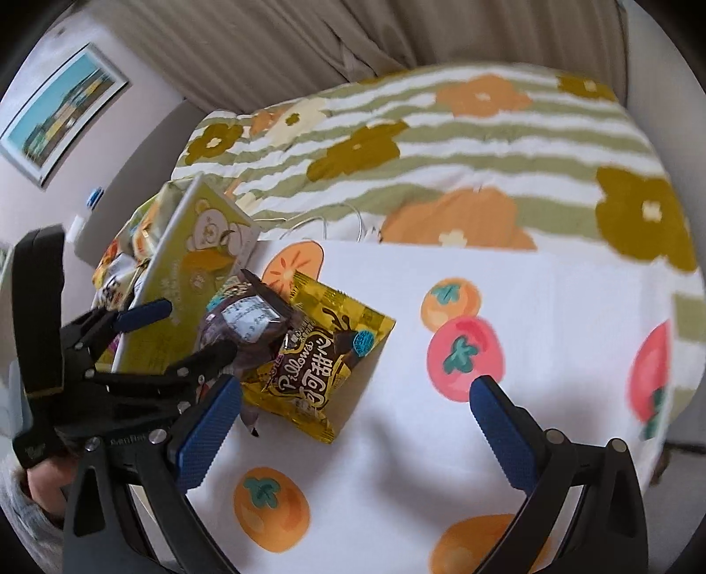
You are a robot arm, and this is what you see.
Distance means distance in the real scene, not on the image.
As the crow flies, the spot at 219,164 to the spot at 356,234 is 805 millimetres.
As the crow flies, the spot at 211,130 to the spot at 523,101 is 1271 millimetres.
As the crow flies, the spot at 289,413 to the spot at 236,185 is 899 millimetres.
